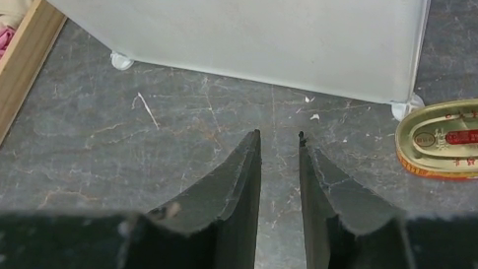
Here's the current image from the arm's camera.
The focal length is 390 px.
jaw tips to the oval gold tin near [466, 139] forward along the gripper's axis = 125 millimeters
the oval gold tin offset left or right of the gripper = 181 millimeters right
